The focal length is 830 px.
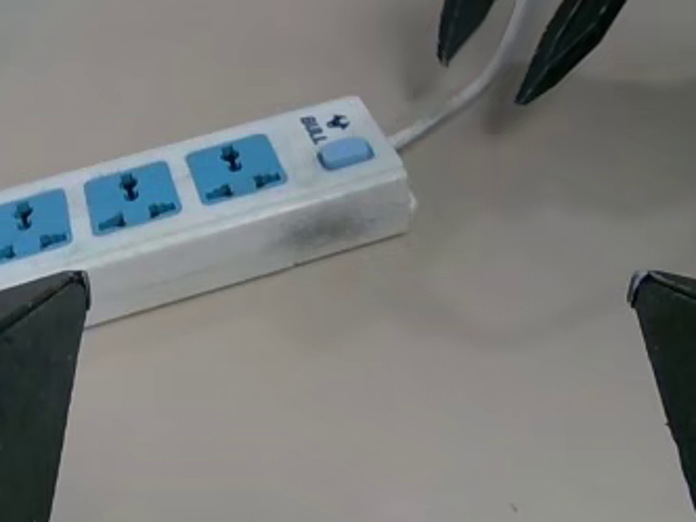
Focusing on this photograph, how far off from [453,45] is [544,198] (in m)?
0.078

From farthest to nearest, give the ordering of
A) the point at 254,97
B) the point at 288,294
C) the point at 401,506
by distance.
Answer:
1. the point at 254,97
2. the point at 288,294
3. the point at 401,506

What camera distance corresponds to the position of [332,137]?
0.323m

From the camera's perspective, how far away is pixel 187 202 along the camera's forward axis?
0.303 metres

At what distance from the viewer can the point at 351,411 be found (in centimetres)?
27.5

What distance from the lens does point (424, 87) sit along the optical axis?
396mm

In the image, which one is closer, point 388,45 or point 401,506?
point 401,506

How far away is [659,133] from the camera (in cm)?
36.5

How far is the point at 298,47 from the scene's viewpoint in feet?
1.404

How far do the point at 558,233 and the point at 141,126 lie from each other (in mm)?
198

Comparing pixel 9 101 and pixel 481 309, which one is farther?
pixel 9 101

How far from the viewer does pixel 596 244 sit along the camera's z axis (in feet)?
1.058

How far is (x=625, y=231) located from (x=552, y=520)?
0.128m

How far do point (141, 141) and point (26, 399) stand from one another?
12.45 inches

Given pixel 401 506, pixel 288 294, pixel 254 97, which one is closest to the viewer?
pixel 401 506

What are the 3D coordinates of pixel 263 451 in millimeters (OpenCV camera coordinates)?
(-28, 61, 266)

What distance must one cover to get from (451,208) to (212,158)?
9.9cm

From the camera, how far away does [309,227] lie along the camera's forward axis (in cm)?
31.1

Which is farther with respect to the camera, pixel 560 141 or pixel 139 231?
pixel 560 141

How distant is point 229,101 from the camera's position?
399mm

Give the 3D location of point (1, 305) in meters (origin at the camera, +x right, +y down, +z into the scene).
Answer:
(-0.036, 0.005, 0.083)

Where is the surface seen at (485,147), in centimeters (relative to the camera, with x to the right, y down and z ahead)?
(5.9, -5.0, 36.5)

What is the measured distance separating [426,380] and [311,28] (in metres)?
0.234
